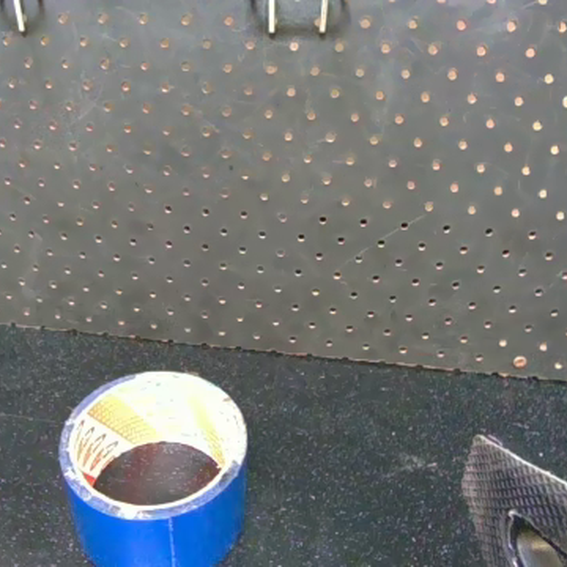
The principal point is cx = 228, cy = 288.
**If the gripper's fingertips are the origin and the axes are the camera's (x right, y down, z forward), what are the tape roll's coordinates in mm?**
(-43, 55, 190)

